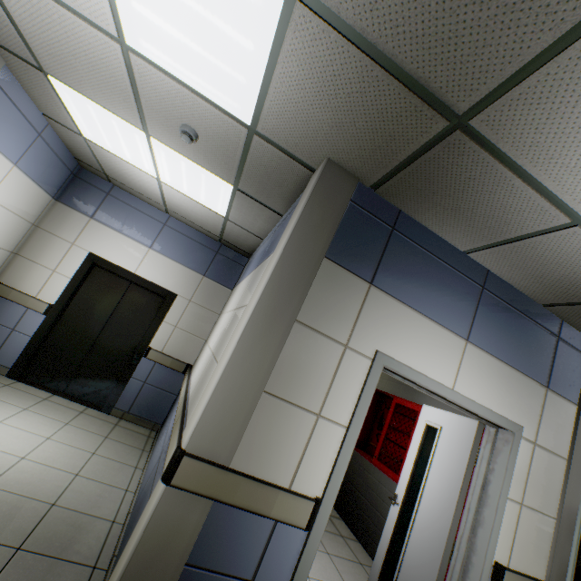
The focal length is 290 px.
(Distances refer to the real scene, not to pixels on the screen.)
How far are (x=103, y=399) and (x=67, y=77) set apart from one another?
4.29 m

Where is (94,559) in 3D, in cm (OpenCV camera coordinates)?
(-142, 195, 210)

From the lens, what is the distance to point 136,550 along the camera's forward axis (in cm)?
153

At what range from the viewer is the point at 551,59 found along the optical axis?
114 centimetres

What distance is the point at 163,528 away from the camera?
1577mm

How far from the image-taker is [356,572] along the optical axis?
3.44 metres

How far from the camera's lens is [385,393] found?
15.8 feet

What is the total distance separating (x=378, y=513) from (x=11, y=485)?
4.27m

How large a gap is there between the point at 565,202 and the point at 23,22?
13.1 feet

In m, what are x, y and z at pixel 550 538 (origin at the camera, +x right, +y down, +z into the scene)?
(2.19, 2.09, 2.45)

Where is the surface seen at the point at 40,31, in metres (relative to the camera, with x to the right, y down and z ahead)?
(-1.92, -1.99, 2.23)

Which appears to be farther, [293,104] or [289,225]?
[289,225]

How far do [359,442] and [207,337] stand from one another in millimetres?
3197

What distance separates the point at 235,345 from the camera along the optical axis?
1798 mm

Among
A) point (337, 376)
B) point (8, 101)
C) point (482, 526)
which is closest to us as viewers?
point (337, 376)

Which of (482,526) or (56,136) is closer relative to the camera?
(482,526)

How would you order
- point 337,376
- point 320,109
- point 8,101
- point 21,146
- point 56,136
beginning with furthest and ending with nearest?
point 56,136
point 21,146
point 8,101
point 337,376
point 320,109

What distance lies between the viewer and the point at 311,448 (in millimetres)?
1904

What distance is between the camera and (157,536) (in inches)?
61.6

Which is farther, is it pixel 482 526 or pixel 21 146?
pixel 21 146

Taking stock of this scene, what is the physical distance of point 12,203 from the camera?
12.6 feet

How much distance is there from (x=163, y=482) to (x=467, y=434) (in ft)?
8.54

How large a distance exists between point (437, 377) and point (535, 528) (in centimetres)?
158
